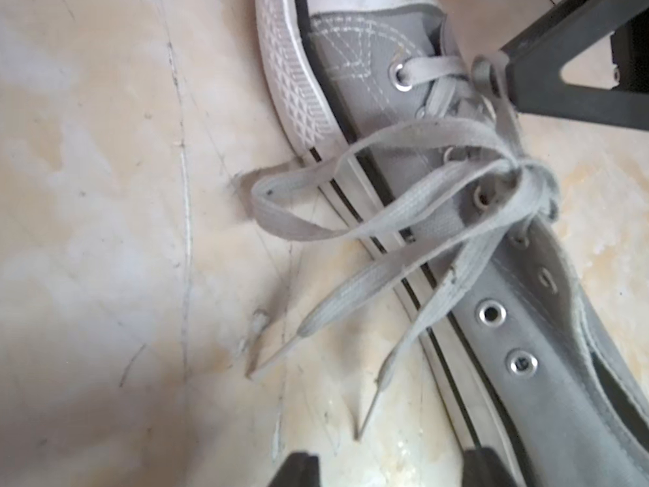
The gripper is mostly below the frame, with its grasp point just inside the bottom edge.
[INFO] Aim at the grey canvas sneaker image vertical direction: up
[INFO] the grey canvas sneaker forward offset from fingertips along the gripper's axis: 7 centimeters
